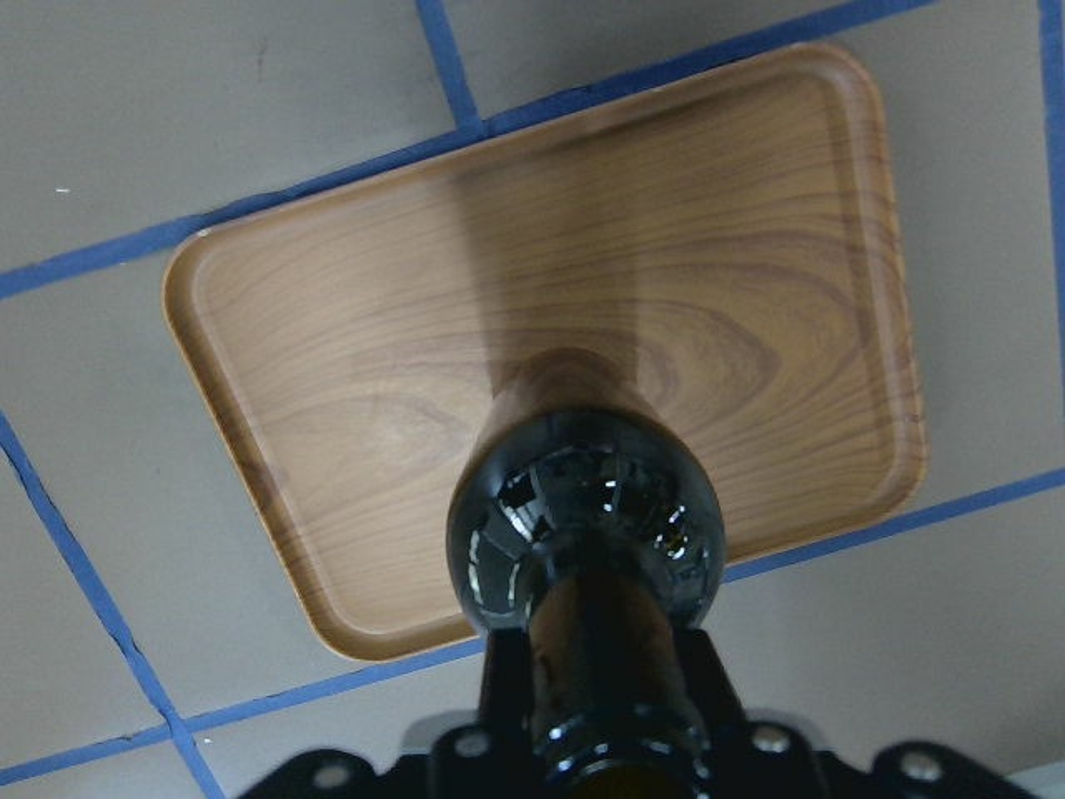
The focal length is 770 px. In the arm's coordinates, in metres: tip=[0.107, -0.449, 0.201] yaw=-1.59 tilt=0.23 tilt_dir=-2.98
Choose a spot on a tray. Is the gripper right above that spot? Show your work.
Tray: at (693, 232)
Going straight down, the gripper lands at: (545, 381)
Offset right in the image: about 0.065 m
Offset up in the image: about 0.067 m
Image right, in the arm's axes = (cos(yaw), sin(yaw)) = (cos(-1.59), sin(-1.59)) = (-0.019, -1.000)
Image up, in the arm's axes = (-sin(yaw), cos(yaw)) = (1.000, -0.019)
Move = offset right * image right + offset up * image up = 0.065 * (-0.019, -1.000) + 0.067 * (1.000, -0.019) = (0.066, -0.066) m
Target = tip + move = (0.107, -0.449) + (0.066, -0.066) = (0.173, -0.515) m
Length of the move = sqrt(0.066^2 + (-0.066)^2) = 0.093 m
Lined up (within 0.02 m)? 0.093 >= 0.02, so no
